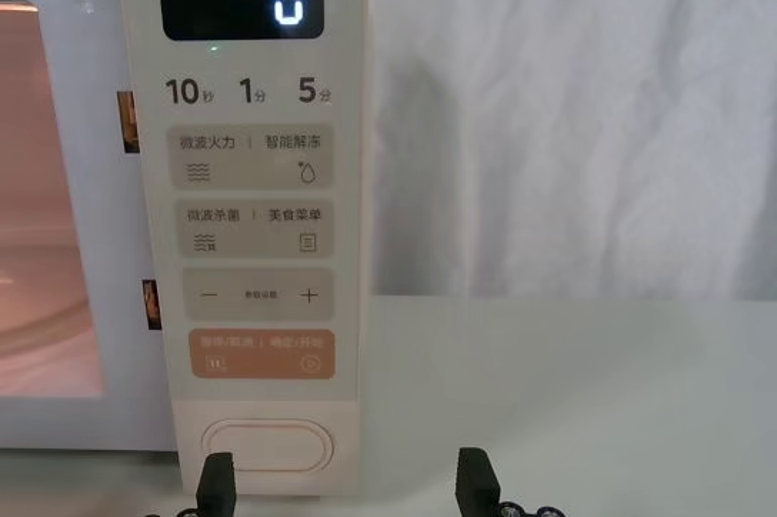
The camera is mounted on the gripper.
What's the depth to the button near (264,444)? 0.246 metres.
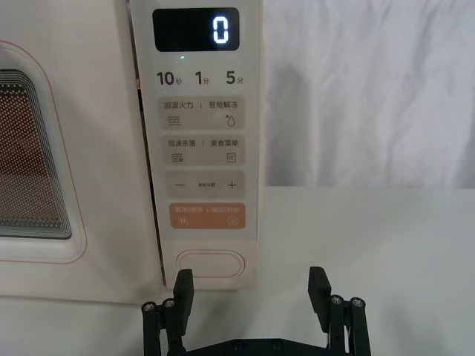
What's the depth to the button near (211,263)? 0.245 metres.
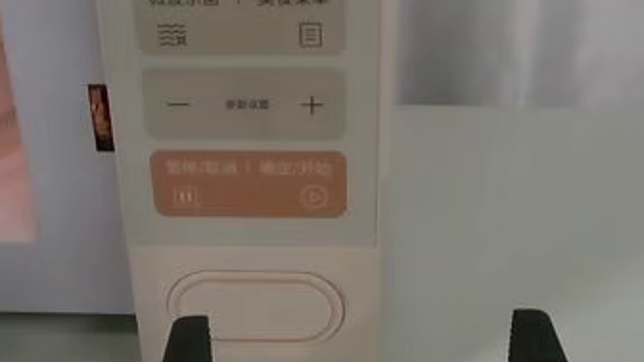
What's the depth to the button near (252,305)? 0.246 metres.
